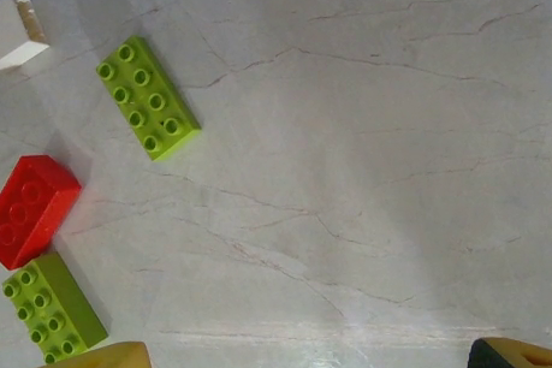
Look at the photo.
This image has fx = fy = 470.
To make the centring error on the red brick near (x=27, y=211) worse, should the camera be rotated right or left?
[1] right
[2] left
1
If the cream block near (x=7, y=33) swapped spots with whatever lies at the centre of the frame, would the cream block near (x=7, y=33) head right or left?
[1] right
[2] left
1
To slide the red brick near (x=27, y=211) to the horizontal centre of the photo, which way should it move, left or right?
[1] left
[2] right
2
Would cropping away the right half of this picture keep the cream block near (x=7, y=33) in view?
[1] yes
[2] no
1
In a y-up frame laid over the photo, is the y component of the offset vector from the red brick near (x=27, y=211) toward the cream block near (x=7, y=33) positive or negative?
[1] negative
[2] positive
2
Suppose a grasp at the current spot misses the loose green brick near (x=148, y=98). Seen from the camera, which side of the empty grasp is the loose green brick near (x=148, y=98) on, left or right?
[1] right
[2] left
2
